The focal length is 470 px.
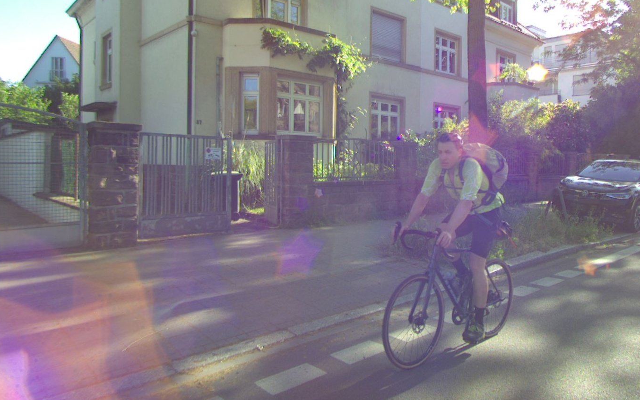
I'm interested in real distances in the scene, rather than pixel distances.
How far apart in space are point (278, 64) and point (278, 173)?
200 inches

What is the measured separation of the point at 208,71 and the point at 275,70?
6.17 feet

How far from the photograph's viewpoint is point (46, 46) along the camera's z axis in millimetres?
53965

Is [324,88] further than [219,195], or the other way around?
[324,88]

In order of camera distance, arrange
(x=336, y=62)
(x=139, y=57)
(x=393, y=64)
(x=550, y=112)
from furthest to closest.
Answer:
(x=550, y=112)
(x=393, y=64)
(x=139, y=57)
(x=336, y=62)

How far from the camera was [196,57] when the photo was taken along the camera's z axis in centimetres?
1313

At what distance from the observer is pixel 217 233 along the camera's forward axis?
27.9 feet

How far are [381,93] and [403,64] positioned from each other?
70.1 inches

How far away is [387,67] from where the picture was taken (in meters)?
18.0

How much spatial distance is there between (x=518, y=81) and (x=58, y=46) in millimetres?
51932

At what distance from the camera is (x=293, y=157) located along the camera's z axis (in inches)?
366

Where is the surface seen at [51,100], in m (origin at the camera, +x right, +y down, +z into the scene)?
(-18.52, -6.70, 33.38)

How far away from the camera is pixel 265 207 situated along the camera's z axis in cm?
1052

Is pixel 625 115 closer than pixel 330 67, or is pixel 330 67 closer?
pixel 330 67

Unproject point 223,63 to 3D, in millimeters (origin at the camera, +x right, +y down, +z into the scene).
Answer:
(-2780, -3825, 13583)

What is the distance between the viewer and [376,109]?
1799cm

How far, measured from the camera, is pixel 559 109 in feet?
78.9

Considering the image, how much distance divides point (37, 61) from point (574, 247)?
200ft

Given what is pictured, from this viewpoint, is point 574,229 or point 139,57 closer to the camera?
point 574,229

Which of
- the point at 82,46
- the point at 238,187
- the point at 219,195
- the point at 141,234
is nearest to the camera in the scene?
the point at 141,234

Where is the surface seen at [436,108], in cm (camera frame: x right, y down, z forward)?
(517, -388, 2030)

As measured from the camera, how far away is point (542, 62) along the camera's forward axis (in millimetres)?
39895

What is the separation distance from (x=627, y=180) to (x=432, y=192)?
903 cm
